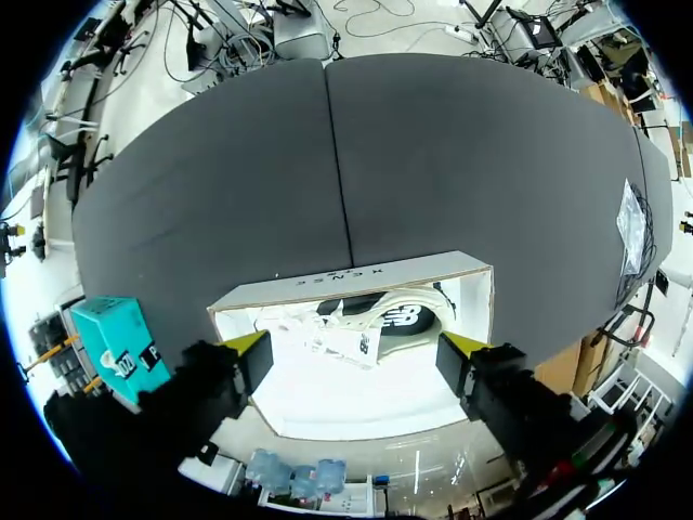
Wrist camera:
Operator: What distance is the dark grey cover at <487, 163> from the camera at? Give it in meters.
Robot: Approx. 0.307 meters.
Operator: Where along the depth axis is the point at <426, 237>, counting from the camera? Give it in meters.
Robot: Approx. 0.336 meters.
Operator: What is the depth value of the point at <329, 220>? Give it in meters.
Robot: Approx. 0.337 meters.
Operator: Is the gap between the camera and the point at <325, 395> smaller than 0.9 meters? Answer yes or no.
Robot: Yes.
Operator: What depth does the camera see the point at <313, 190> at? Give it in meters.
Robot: Approx. 0.329 meters.
